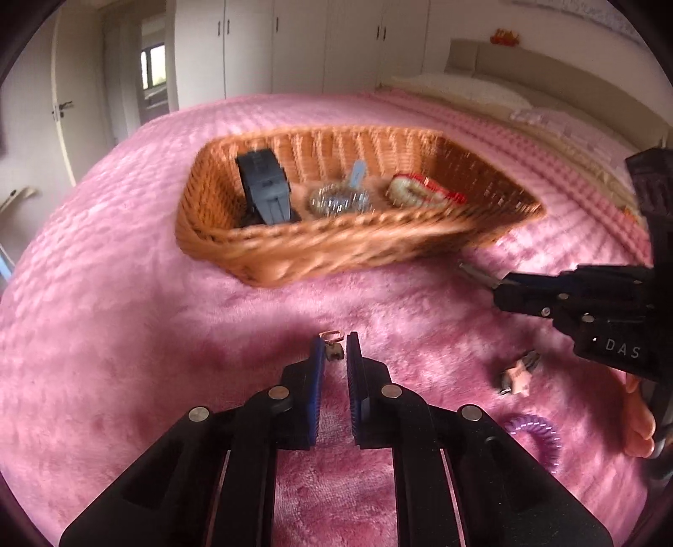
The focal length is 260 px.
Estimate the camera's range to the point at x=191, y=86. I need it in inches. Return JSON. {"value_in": 48.6}
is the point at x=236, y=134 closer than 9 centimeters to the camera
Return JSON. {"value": false}
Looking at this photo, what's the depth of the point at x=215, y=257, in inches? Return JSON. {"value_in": 4.1}
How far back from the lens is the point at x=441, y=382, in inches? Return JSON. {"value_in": 4.9}
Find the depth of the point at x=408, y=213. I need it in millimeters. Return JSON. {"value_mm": 128}
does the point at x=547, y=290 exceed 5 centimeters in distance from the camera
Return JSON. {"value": true}
